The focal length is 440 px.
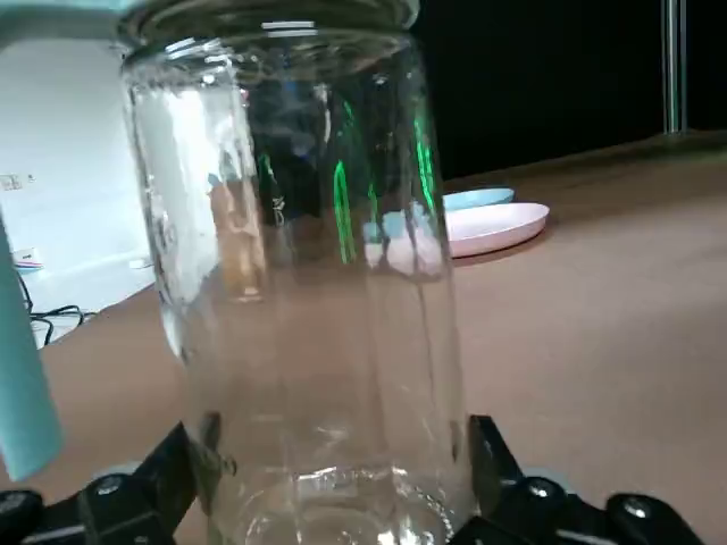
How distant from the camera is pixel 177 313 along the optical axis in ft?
0.283

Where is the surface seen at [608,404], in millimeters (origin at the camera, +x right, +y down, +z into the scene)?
(105, 55, 189)

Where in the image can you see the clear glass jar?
(308,285)

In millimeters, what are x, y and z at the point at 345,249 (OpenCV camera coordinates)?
(-4, -6, 90)

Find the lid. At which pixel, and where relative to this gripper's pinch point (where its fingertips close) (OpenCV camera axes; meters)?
[24,375], offset (-0.083, -0.025, -0.039)

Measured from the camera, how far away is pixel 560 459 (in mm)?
166

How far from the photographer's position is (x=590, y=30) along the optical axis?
109.2cm

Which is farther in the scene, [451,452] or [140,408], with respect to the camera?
[140,408]

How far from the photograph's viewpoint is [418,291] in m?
0.112

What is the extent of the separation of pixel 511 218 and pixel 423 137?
467 millimetres

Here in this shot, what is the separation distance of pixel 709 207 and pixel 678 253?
155 mm

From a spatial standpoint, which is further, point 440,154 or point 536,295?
point 440,154

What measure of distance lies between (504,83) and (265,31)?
1.215 m

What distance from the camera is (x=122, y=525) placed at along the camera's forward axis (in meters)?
0.081

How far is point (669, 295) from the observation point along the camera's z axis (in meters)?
0.273

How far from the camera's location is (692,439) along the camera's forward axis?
6.32 inches

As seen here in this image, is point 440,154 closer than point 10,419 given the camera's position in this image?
No

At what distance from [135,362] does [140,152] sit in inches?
13.43

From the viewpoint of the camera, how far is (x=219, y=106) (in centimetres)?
7.8
